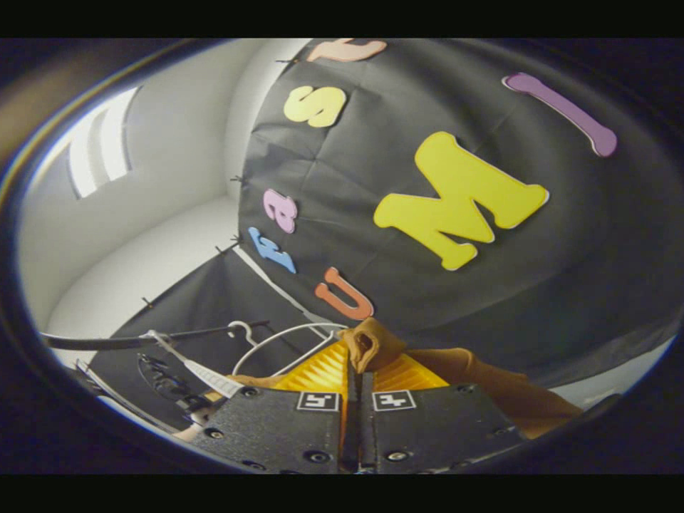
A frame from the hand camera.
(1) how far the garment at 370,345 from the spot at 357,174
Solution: 47.7 cm.
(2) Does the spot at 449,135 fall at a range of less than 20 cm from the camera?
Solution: No.
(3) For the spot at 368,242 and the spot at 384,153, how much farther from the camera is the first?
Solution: 20.9 cm.
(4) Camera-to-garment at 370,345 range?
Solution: 11.1 cm.
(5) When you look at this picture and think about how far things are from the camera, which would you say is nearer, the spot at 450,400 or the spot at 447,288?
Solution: The spot at 450,400.
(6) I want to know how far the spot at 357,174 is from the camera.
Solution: 49.3 cm.
